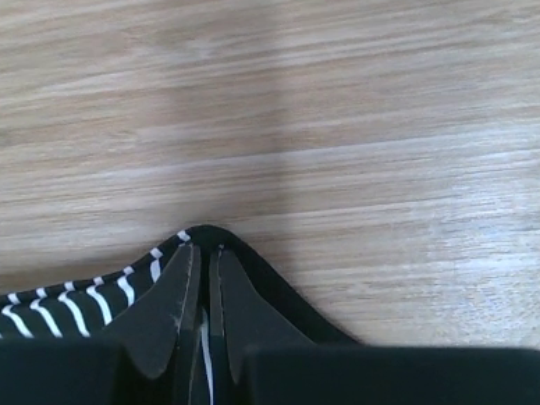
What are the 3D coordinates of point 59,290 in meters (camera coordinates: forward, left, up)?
(0.165, 0.066, -0.027)

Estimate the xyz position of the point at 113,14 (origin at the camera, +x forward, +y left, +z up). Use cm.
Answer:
(14.4, 4.3, 5.1)

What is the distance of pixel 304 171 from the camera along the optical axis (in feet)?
0.495

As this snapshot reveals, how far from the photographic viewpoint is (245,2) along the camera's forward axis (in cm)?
14.1

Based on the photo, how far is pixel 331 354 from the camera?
0.036 m

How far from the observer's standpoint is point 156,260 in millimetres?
159

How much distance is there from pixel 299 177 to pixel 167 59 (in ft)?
0.159

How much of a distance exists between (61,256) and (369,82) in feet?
0.341

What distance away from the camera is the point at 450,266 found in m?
0.154

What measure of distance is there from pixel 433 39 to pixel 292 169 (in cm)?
4.8

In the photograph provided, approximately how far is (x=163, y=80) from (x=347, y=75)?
0.049 meters

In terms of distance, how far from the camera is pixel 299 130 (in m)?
0.148

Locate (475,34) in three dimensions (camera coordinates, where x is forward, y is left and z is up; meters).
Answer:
(0.139, -0.050, 0.042)

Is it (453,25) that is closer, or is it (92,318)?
(453,25)

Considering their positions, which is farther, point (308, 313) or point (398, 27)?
point (308, 313)

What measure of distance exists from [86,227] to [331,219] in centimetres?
7.3

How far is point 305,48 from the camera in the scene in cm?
14.3

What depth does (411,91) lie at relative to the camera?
5.64 inches

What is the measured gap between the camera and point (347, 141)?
14.8cm
